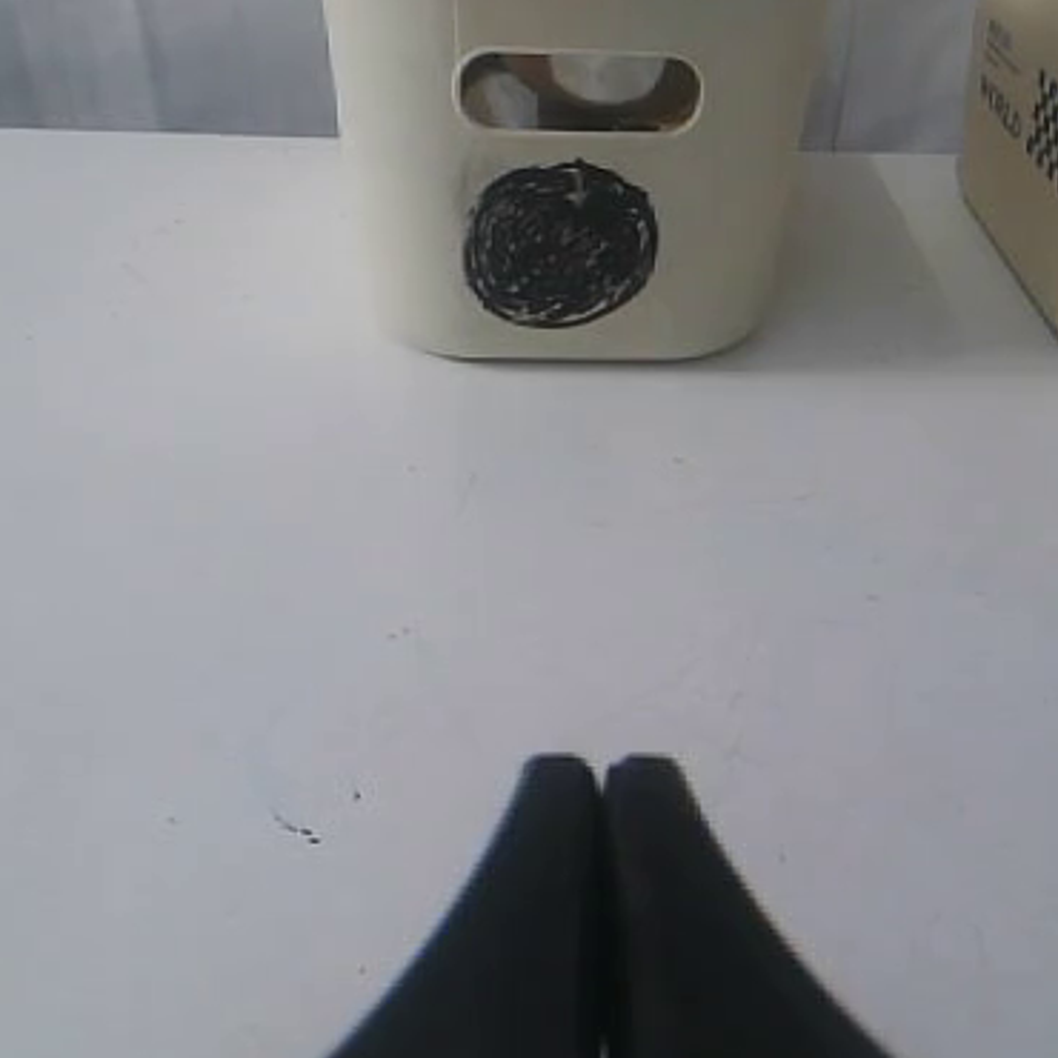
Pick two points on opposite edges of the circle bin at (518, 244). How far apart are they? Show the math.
True span ~ 15.4 cm
Edge pixels: (341, 110), (804, 110)
Apparent span = 804 - 341 = 463 px
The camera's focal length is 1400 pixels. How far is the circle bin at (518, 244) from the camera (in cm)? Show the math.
Distance from the camera = focal length * true span / apparent span = 1400 * 15.4 / 463 = 46.6 cm
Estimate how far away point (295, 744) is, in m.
0.353
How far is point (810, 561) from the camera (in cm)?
42.5
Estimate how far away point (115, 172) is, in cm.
65.1
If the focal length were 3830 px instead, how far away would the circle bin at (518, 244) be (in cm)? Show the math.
Distance from the camera = focal length * true span / apparent span = 3830 * 15.4 / 463 = 127.4 cm
